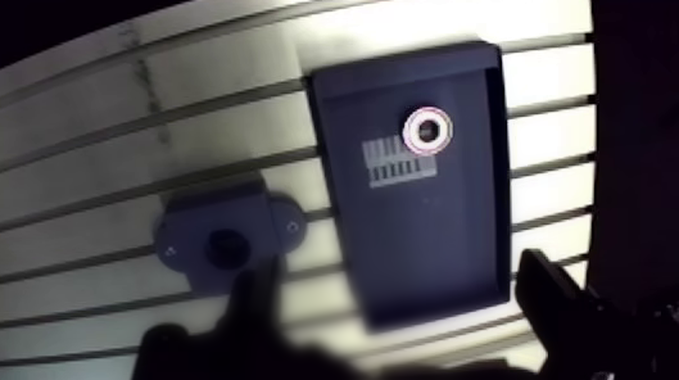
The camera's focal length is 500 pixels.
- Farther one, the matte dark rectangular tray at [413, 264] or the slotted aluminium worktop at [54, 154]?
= matte dark rectangular tray
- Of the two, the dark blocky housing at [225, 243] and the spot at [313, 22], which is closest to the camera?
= spot at [313, 22]
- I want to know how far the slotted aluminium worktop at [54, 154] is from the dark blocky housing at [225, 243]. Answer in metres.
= 0.151
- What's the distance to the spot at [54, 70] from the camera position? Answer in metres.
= 0.301
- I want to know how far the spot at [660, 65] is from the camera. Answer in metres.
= 1.353
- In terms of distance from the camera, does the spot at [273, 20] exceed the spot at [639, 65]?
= no
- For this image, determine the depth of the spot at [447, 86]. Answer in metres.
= 0.333
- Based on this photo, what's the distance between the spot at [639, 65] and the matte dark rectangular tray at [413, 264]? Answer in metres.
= 1.403
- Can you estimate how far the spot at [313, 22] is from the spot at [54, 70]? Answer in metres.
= 0.187
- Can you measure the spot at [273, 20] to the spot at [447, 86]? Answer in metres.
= 0.127
